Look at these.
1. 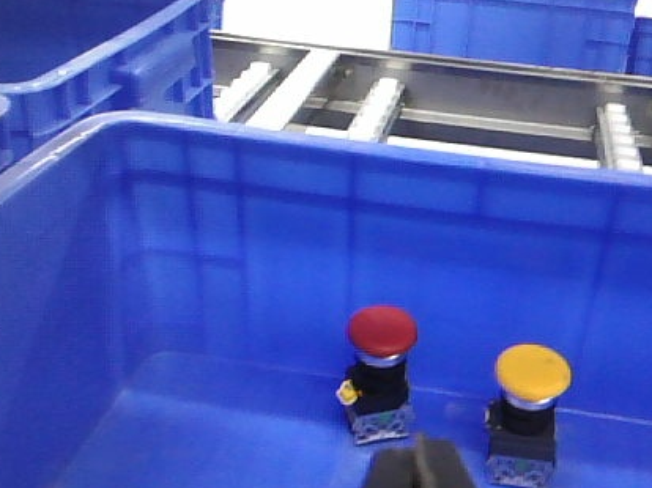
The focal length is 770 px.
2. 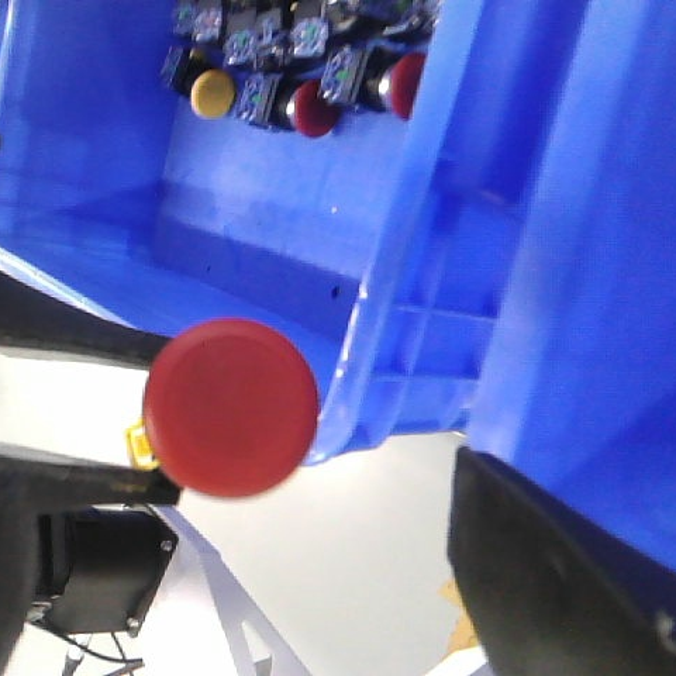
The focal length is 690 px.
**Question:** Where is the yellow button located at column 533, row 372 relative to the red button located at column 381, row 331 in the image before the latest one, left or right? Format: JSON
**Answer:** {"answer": "right"}

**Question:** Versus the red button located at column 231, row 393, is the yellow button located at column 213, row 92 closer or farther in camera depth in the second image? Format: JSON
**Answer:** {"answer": "farther"}

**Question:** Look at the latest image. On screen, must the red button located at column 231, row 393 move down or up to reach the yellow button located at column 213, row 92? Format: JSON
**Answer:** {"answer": "up"}

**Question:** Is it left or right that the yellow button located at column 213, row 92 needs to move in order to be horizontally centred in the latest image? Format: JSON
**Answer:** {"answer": "right"}

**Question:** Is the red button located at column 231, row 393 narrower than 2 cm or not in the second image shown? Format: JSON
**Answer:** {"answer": false}

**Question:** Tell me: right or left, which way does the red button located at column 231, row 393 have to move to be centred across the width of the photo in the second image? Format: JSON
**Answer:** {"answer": "right"}

